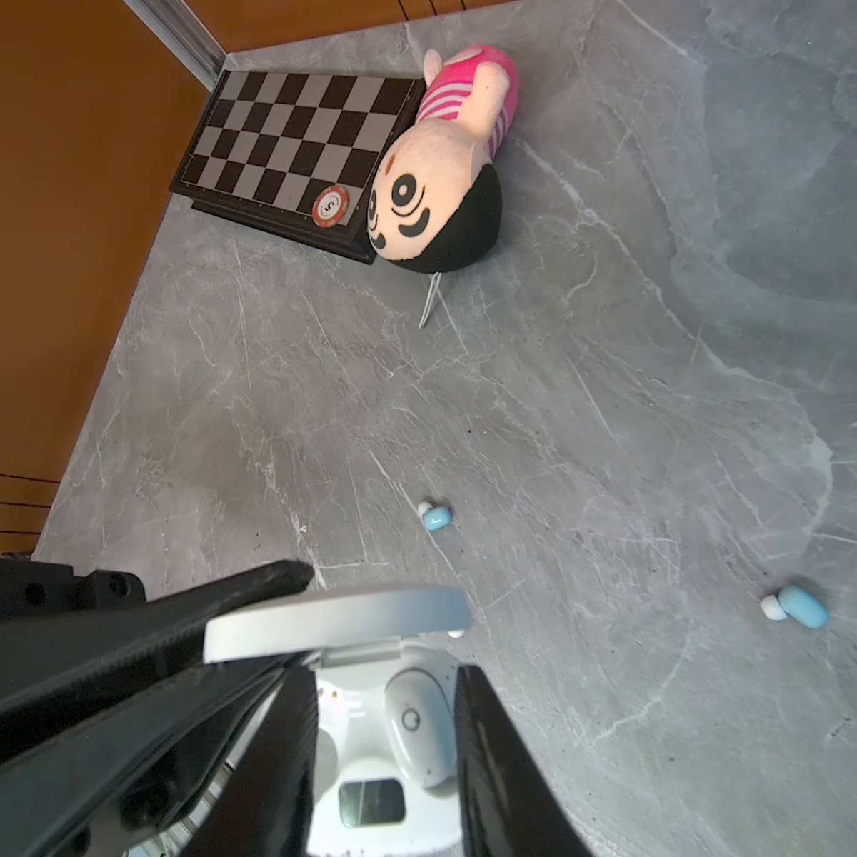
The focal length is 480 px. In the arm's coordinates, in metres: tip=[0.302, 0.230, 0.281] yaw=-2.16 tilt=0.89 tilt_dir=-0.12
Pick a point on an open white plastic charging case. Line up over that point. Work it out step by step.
Open white plastic charging case: at (359, 808)
Going straight down, the gripper lands at: (420, 670)
Offset right in the image ≈ -0.016 m
Offset up in the image ≈ -0.028 m
Image right, in the arm's axes = (cos(yaw), sin(yaw)) = (cos(-2.16), sin(-2.16)) = (-0.556, -0.831)
Image up, in the arm's axes = (-sin(yaw), cos(yaw)) = (0.831, -0.556)
Move = offset right × image right + offset up × image up = -0.016 × (-0.556, -0.831) + (-0.028) × (0.831, -0.556) = (-0.014, 0.029) m
New position = tip + move = (0.302, 0.230) + (-0.014, 0.029) = (0.288, 0.259) m
Length of the move = √((-0.014)² + 0.029²) = 0.032 m
Already lined up (within 0.02 m)? 0.032 ≥ 0.02, so no
